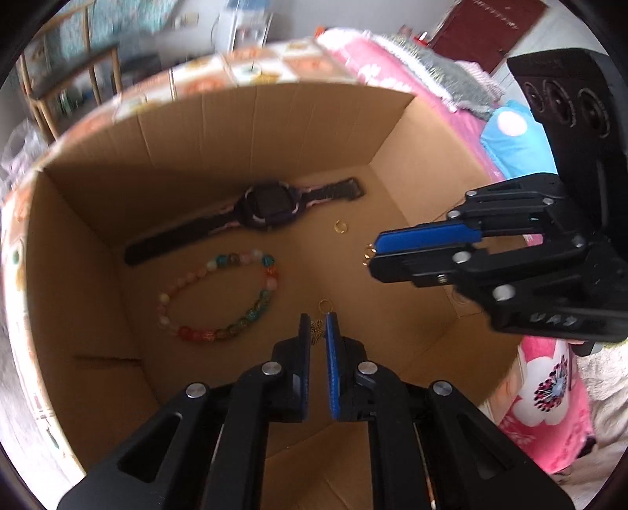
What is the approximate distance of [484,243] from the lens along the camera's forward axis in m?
0.173

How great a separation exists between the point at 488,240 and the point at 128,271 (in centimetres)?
30.3

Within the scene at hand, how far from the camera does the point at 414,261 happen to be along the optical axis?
0.365 ft

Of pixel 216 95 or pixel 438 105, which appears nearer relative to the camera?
pixel 216 95

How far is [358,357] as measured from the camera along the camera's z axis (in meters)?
0.086

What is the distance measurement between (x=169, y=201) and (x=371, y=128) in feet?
0.625

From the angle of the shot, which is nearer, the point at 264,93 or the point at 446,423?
the point at 446,423

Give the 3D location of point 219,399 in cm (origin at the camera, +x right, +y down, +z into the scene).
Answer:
(-3.1, 4.5, 6.6)

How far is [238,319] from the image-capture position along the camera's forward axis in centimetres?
16.8

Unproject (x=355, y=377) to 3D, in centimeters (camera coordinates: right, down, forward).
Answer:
(1.4, 3.9, 7.5)

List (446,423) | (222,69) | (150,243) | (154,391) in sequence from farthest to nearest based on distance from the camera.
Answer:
(222,69) → (150,243) → (154,391) → (446,423)

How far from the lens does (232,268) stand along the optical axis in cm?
17.9

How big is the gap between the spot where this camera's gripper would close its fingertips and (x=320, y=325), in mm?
57

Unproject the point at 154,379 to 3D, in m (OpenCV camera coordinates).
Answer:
(-0.118, 0.085, 0.134)

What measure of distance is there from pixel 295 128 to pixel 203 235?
0.111 meters

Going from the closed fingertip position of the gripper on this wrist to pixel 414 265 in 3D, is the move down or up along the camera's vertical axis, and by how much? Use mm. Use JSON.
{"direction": "up", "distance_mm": 34}

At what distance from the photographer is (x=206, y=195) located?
0.178m

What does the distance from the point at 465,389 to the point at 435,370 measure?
49 mm

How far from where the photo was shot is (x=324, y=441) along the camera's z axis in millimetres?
139

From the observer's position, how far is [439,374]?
150 mm

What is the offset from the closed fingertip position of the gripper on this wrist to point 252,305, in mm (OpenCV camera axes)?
(-46, -4, 44)

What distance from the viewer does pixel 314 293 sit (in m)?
0.194

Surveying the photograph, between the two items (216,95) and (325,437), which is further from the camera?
(325,437)

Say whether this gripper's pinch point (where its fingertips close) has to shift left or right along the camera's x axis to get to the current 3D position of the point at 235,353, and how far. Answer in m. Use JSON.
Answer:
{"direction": "left", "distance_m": 0.057}

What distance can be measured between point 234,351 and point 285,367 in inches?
3.80

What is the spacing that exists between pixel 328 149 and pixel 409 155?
0.275 feet

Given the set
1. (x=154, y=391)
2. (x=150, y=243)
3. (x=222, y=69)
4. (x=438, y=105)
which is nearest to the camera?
(x=154, y=391)
